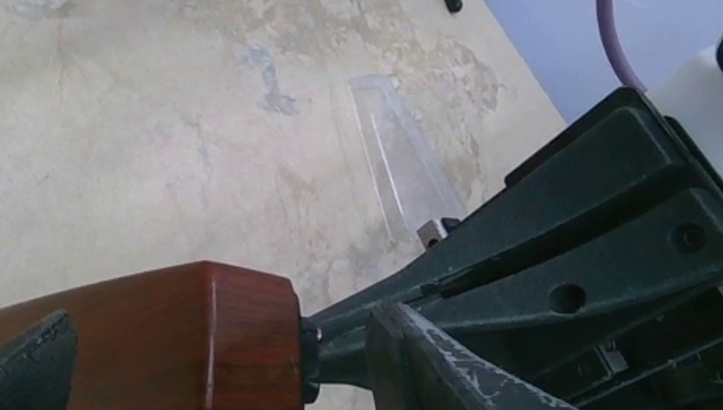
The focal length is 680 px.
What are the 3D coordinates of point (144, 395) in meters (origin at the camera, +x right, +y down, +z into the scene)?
(-0.047, 0.041, 0.140)

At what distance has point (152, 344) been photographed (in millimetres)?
143

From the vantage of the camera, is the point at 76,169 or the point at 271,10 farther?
the point at 271,10

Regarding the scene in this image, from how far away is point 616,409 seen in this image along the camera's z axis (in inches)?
9.05

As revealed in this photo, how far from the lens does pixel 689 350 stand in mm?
207

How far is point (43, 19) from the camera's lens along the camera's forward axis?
37.4cm

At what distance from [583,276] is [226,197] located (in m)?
0.27

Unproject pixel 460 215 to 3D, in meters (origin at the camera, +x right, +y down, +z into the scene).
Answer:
(0.076, 0.008, 0.554)

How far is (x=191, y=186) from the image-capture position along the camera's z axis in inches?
15.57

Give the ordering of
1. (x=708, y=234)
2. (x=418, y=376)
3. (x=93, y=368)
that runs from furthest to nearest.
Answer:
(x=708, y=234) > (x=93, y=368) > (x=418, y=376)

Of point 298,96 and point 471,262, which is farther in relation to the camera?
point 298,96

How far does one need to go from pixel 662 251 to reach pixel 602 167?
26 mm

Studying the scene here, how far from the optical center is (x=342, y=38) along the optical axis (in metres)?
0.55

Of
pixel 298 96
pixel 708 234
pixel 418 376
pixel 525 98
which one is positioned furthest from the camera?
pixel 525 98

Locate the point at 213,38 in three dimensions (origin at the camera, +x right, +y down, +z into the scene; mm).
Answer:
(-103, -115, 458)

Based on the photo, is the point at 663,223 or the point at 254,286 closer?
the point at 254,286

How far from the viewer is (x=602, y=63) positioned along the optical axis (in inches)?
28.55

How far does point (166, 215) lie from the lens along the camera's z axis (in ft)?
1.23

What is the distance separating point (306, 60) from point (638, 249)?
36.9 centimetres

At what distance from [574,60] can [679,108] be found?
568mm

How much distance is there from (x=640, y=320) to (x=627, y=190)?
0.03 m

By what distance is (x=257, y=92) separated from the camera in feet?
1.52

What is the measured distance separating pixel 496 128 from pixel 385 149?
162 millimetres
